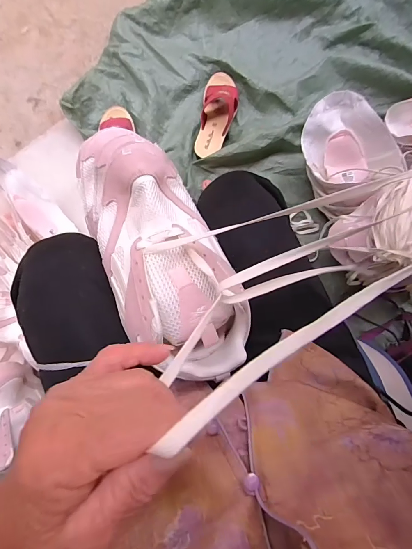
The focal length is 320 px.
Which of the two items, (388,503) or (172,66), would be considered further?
(172,66)

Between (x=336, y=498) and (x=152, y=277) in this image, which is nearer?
(x=336, y=498)

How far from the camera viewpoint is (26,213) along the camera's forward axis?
64.7cm

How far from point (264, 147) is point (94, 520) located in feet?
2.56

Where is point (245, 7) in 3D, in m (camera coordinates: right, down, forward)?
(0.101, -0.681, 0.823)

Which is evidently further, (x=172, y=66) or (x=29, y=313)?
(x=172, y=66)

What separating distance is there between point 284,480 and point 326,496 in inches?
1.02

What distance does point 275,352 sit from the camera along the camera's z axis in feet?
0.53

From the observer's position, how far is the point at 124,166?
32.3cm

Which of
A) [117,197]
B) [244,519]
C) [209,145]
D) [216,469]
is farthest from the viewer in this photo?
[209,145]

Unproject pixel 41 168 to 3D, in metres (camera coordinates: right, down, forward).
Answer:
(-0.394, -0.255, 0.773)

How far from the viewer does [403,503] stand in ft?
0.63

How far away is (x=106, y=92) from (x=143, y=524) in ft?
2.81

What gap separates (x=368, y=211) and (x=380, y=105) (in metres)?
0.37

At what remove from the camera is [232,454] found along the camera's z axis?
0.743 ft

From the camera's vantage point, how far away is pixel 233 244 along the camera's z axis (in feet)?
1.22

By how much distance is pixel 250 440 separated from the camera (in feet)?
0.76

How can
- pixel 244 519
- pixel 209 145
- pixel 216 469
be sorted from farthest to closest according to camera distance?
pixel 209 145 > pixel 216 469 > pixel 244 519

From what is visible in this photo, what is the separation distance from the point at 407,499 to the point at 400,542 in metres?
0.02

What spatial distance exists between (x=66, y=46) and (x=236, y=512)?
1029mm

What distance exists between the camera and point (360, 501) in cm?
20.0

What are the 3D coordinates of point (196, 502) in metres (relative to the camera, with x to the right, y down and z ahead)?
(-0.006, 0.152, 0.216)

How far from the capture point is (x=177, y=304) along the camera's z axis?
1.015 ft
